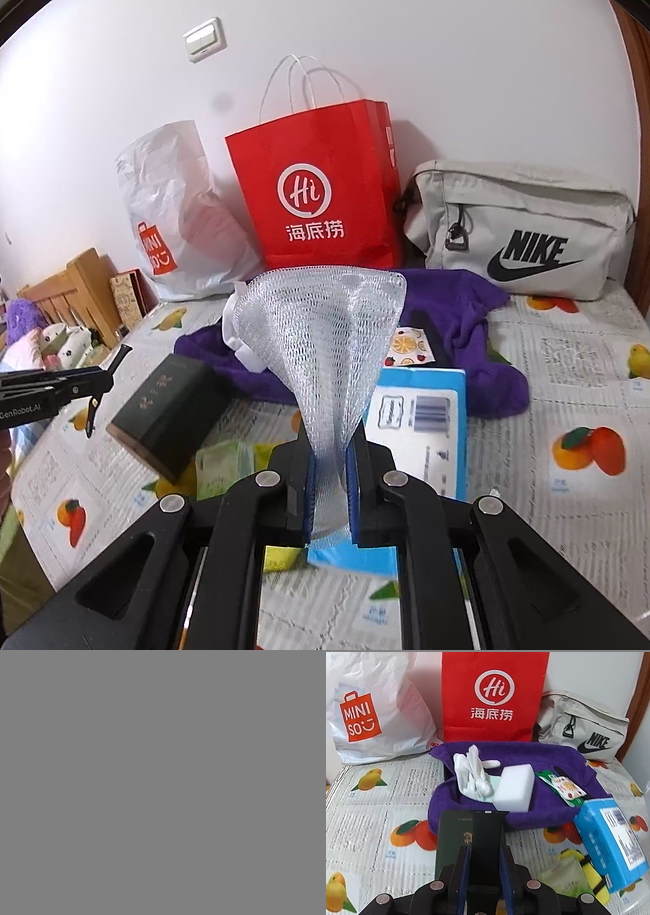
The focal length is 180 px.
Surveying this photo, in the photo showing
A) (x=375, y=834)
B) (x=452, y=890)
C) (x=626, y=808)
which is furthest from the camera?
(x=626, y=808)

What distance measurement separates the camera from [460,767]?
291 millimetres

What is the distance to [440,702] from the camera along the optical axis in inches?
16.22

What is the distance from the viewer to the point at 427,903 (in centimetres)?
5.7

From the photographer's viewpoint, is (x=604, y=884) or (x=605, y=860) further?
(x=605, y=860)

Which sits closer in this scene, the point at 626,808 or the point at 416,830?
the point at 416,830

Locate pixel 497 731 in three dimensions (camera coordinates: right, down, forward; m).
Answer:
(0.023, -0.128, 0.421)

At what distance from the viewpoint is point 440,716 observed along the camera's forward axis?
0.415 metres

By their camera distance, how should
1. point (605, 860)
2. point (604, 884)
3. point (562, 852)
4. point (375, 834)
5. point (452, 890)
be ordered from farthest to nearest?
1. point (562, 852)
2. point (375, 834)
3. point (605, 860)
4. point (604, 884)
5. point (452, 890)

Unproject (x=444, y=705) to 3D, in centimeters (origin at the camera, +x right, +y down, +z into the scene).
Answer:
(-9.5, -17.7, 36.6)

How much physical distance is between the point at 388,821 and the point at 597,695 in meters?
0.719

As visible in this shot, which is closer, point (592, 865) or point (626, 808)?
point (592, 865)

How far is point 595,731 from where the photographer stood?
0.426 metres

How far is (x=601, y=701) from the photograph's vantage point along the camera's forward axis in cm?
51.3

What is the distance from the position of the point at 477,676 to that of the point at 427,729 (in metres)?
0.164

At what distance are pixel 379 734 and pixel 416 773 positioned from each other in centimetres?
11.4

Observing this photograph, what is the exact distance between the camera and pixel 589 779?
1.202 feet

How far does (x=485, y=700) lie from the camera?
1.200 feet

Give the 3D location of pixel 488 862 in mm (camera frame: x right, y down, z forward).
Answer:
(0, 53, 110)

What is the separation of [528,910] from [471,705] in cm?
39.1

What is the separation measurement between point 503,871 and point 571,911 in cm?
4.7

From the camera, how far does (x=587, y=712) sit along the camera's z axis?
0.407m

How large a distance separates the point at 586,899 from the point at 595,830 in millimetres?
221
